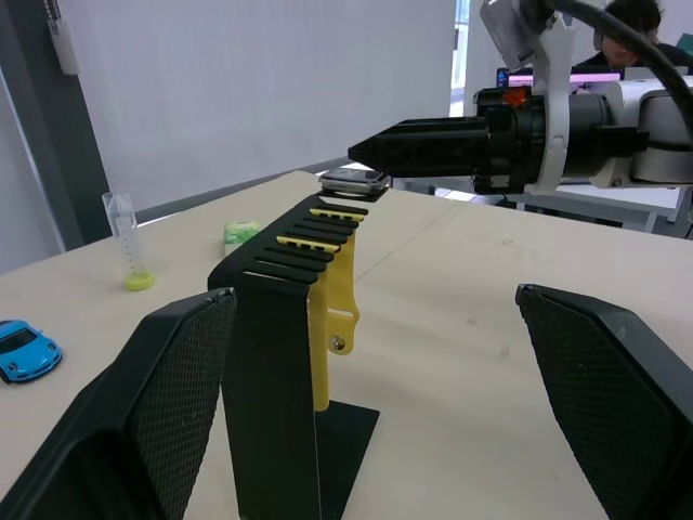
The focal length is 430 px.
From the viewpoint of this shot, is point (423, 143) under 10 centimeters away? no
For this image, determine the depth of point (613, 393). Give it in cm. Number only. 6.8
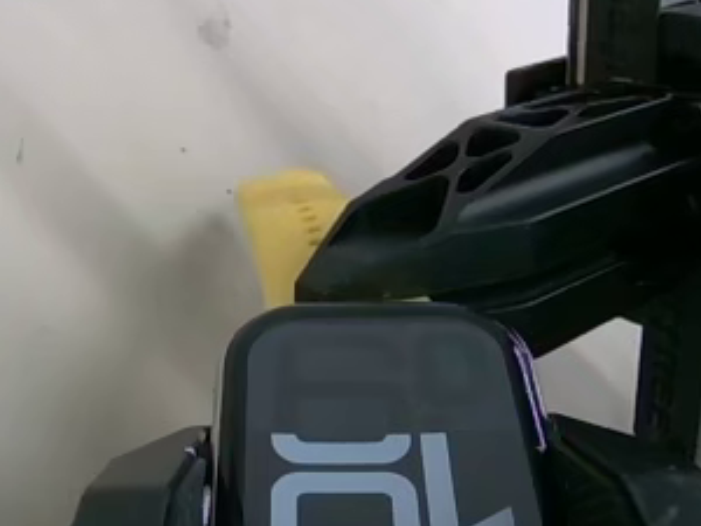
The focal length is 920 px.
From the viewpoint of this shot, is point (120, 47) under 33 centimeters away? yes
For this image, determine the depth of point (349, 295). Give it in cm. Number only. 11.8
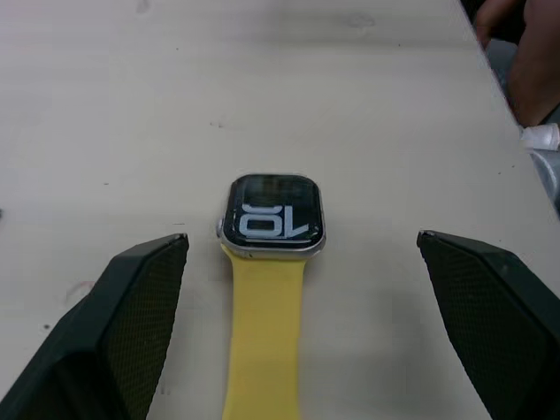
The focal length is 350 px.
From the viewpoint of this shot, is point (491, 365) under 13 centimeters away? yes
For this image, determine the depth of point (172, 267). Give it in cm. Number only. 8.8
